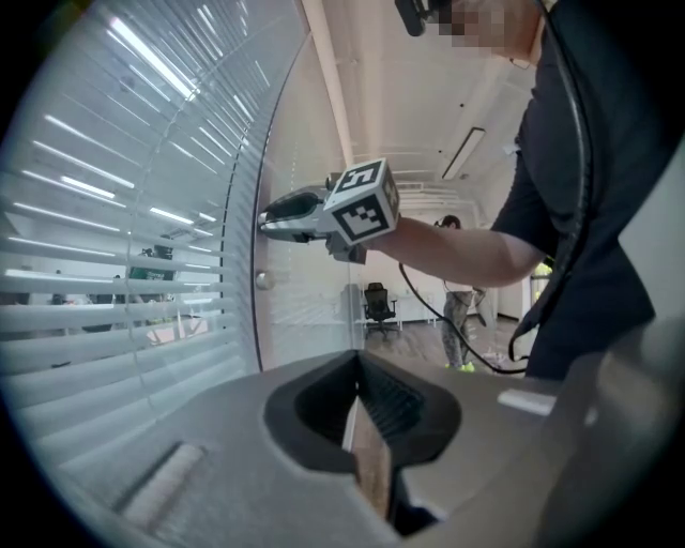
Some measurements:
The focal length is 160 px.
<question>does the spot at (x=481, y=254) sit closer to the lens than the spot at (x=294, y=143) does
Reply YES or NO.</question>
<answer>YES</answer>
<question>does the spot at (x=405, y=230) sit closer to the lens than the spot at (x=395, y=337) does
Reply YES or NO.</question>
<answer>YES</answer>
<question>does the spot at (x=408, y=148) sit closer to the lens than the spot at (x=347, y=284) does
Reply YES or NO.</question>
<answer>NO</answer>
<question>what depth is the spot at (x=401, y=143) at
(Unit: mm)</question>
<answer>Maybe 2126 mm.</answer>
<question>Distance between the spot at (x=347, y=284) and the spot at (x=294, y=143) please
(Unit: mm)</question>
<answer>Around 907 mm, point to point.</answer>
<question>how far is the spot at (x=395, y=337) from the spot at (x=408, y=148) in real life
(Unit: mm)</question>
<answer>It comes to 3278 mm.</answer>
<question>Compute the norm of the vector from the spot at (x=405, y=230) to the spot at (x=401, y=143). (Unit: mm)</question>
<answer>Somewhere around 2852 mm.</answer>
